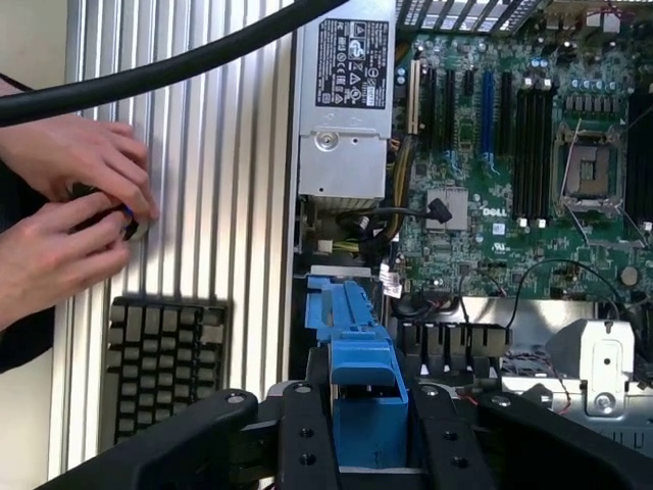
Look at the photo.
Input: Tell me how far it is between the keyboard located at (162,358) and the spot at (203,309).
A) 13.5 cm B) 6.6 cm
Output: B
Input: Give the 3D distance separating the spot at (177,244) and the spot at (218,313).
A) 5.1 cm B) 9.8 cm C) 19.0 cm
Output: B
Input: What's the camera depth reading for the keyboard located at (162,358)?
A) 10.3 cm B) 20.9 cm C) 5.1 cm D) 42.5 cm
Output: D
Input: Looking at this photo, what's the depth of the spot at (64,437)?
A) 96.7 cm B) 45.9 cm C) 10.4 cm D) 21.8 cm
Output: B
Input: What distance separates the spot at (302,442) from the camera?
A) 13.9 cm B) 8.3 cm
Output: B
